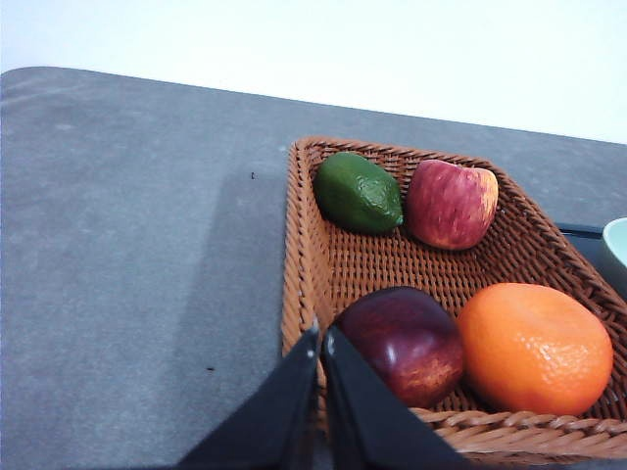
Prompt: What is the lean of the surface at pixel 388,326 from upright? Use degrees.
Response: 71

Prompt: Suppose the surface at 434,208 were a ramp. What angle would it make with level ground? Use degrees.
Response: 79

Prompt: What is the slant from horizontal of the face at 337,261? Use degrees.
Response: 3

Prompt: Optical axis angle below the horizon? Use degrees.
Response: 33

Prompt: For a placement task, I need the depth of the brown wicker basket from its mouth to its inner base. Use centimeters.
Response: 5

